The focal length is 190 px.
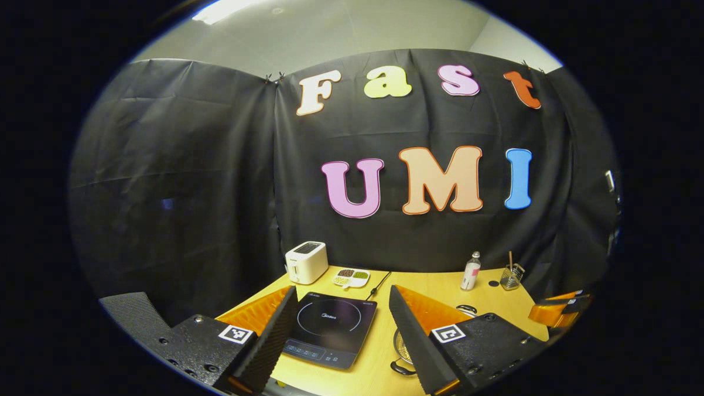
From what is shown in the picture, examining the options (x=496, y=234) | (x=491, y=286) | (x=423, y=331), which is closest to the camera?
(x=423, y=331)

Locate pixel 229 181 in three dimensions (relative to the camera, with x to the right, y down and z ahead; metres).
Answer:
(-0.602, -0.100, 0.783)

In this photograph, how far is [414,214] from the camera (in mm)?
755

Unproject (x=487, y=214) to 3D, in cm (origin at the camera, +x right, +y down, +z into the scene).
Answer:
(57.4, 7.0, 63.8)

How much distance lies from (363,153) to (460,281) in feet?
2.568

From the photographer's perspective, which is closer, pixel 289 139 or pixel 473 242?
pixel 473 242

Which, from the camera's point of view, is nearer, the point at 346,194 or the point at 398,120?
the point at 398,120

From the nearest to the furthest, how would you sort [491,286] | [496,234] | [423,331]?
[423,331] → [491,286] → [496,234]

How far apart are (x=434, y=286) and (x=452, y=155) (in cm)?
61.6

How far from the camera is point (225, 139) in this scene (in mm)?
740

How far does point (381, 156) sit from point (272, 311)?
0.751 m

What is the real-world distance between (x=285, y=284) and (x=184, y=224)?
1.816ft

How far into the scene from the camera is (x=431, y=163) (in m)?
0.687

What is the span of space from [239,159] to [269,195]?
0.306 metres

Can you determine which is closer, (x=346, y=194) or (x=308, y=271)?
(x=308, y=271)

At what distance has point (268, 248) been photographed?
3.297 feet

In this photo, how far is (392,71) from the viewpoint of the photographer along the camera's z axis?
27.39 inches

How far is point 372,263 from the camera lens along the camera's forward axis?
2.818 feet

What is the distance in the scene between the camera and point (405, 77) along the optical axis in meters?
0.680

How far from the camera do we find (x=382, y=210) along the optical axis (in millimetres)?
805

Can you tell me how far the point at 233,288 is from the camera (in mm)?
733

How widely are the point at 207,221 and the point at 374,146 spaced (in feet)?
2.789

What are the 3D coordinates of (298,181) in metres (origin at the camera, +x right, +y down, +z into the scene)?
(-0.280, -0.098, 0.960)
